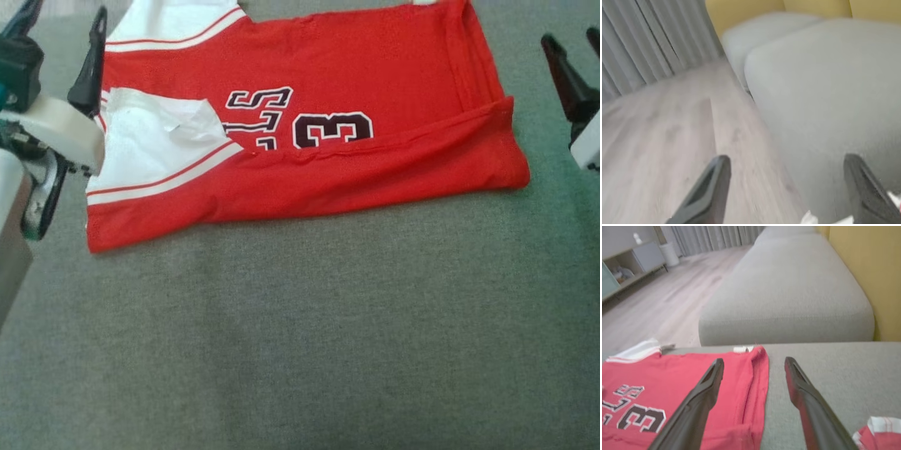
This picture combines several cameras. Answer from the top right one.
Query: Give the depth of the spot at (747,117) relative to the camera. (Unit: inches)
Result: approx. 64.5 in
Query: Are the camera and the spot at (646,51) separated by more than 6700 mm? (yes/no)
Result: no
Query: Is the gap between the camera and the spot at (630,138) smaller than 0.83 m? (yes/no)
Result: no
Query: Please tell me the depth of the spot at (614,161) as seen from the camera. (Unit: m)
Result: approx. 1.768 m
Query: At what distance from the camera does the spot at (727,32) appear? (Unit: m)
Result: approx. 2.468 m
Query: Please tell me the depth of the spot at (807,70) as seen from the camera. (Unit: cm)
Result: approx. 83.7 cm
